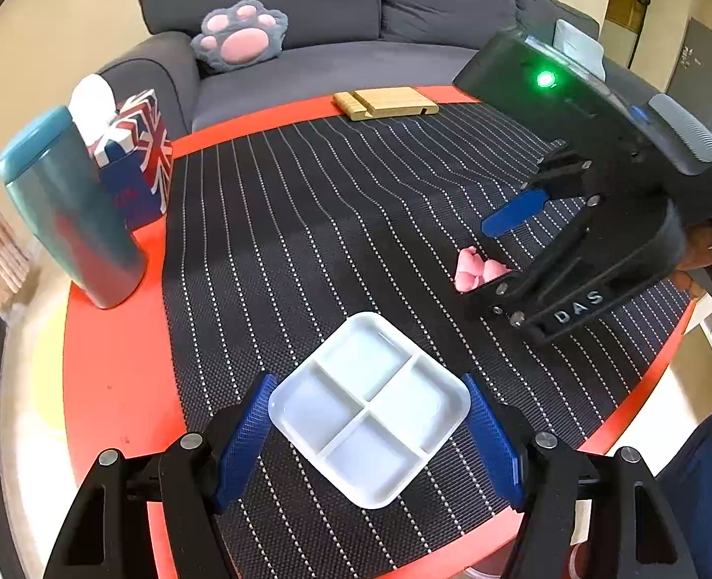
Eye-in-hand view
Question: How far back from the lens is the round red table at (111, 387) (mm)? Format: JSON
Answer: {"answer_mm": 164}

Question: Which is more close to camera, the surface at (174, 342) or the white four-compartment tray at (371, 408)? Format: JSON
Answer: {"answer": "white four-compartment tray at (371, 408)"}

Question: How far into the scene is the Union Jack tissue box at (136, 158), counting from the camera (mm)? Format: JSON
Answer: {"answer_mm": 204}

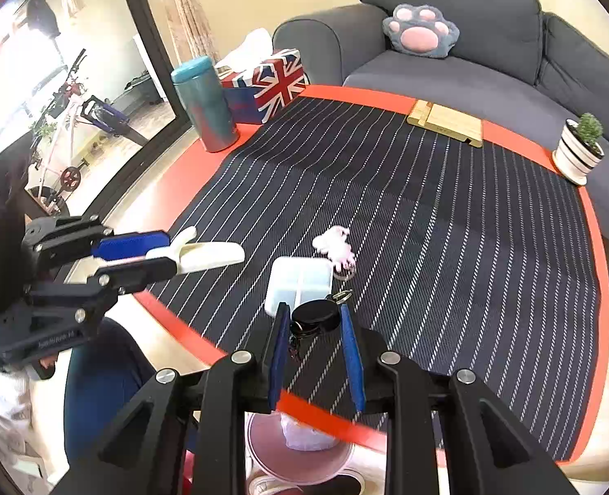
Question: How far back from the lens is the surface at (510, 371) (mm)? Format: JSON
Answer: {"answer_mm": 153}

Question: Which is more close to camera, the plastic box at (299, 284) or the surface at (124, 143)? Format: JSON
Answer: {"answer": "plastic box at (299, 284)"}

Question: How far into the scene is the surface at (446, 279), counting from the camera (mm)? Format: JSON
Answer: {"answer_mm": 214}

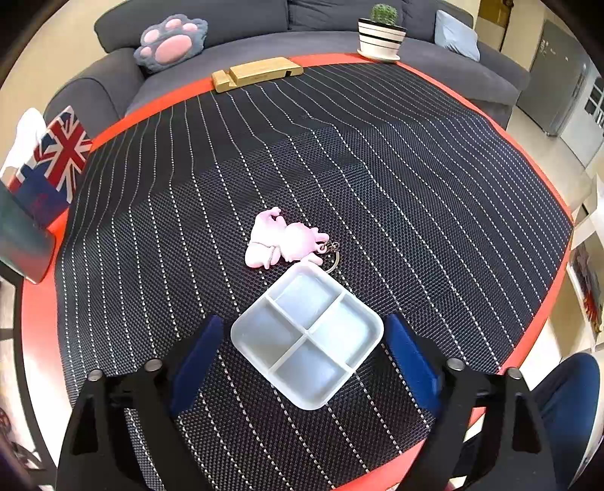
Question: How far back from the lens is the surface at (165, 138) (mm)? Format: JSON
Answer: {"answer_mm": 201}

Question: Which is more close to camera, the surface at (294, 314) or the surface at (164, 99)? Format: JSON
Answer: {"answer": "surface at (294, 314)"}

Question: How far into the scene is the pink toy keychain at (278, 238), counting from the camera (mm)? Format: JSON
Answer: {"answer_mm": 126}

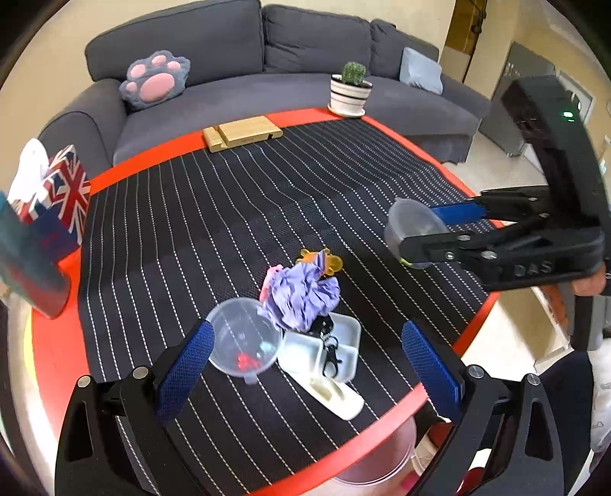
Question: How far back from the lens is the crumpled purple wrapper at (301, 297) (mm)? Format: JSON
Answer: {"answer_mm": 148}

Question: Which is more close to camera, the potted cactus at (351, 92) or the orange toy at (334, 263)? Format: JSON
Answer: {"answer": "orange toy"}

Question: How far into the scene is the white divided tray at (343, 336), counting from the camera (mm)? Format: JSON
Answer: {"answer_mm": 175}

